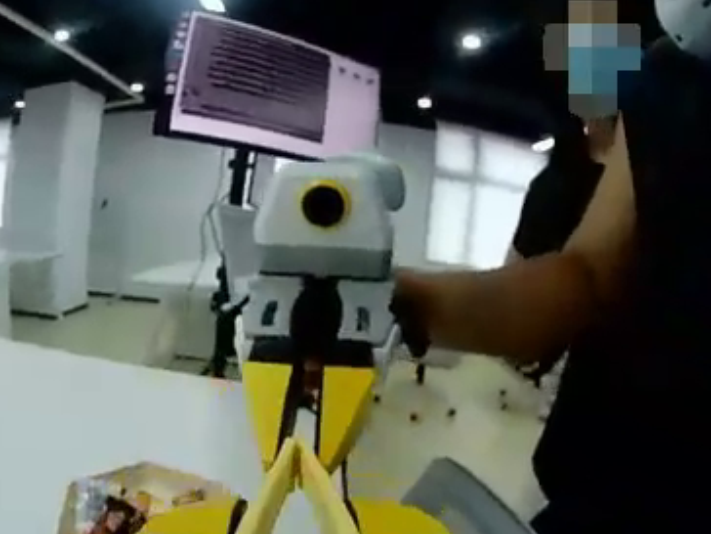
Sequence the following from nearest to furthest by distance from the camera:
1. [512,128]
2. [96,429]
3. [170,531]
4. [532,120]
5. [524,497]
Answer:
1. [170,531]
2. [96,429]
3. [524,497]
4. [532,120]
5. [512,128]

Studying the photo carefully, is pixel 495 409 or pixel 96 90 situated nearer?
pixel 495 409

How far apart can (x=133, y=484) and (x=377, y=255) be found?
0.432 meters

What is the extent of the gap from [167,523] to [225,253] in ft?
2.908

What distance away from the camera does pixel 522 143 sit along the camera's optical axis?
5.052m

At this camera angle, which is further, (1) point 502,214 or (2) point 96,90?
(1) point 502,214

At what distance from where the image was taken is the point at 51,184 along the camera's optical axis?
3432 mm

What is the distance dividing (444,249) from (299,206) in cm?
488.4

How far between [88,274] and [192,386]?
4.665 m

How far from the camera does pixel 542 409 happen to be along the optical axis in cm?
292.6

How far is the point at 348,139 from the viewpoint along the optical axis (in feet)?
3.570

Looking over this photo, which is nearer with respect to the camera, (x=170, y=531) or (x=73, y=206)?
(x=170, y=531)

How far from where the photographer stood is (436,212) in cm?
496.6

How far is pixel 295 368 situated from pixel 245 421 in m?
0.571

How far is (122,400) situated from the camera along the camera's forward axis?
0.653m

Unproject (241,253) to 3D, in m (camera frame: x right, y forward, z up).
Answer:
(-0.280, 0.994, 0.037)

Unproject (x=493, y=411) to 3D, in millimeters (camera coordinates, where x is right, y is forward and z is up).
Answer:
(1044, 2792, -1016)

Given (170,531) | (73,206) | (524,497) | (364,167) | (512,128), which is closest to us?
(170,531)

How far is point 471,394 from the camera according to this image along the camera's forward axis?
10.189 feet

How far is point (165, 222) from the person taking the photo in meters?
4.490

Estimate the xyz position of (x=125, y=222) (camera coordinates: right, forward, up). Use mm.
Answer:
(-2728, 4426, 617)

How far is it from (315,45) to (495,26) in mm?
2696

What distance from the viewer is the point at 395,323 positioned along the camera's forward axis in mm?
212
